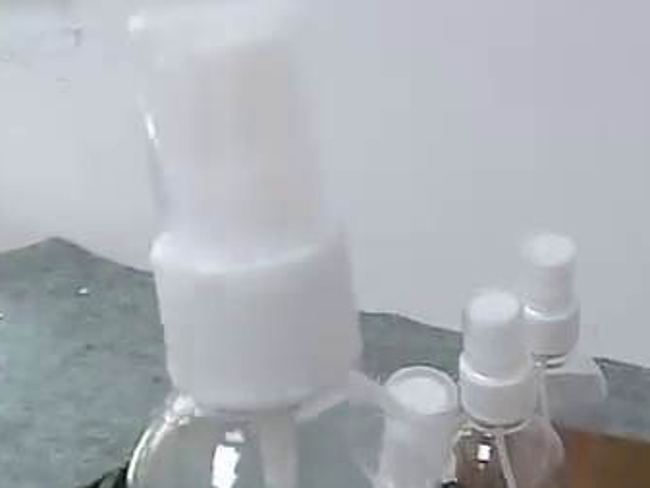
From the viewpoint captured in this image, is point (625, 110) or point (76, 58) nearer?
point (625, 110)

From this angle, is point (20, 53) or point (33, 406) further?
point (20, 53)

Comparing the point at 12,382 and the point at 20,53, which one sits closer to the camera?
the point at 12,382

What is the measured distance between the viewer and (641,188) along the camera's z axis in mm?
538

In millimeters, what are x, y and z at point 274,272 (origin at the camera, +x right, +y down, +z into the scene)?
(-6, 3, 103)

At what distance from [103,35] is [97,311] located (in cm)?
22.4

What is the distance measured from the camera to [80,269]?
76.7 cm

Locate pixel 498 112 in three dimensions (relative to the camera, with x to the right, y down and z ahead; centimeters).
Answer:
(10.9, -8.2, 56.5)

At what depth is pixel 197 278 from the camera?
104 mm

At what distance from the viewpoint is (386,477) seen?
11.6cm

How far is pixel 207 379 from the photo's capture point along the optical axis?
10.7 cm

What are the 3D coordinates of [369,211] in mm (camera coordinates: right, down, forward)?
(32, -24, 645)

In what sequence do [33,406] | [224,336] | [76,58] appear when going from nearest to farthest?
[224,336]
[33,406]
[76,58]

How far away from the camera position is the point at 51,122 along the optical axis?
80.1cm

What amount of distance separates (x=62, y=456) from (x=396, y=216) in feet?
0.941

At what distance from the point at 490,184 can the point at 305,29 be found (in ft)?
0.535

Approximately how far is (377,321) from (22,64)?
1.318 ft

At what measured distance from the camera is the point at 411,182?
0.616 meters

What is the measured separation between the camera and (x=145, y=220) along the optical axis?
79.5 centimetres

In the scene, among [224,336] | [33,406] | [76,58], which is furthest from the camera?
[76,58]

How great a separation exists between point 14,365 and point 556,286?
0.420 meters

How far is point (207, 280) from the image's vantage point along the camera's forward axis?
0.104 m
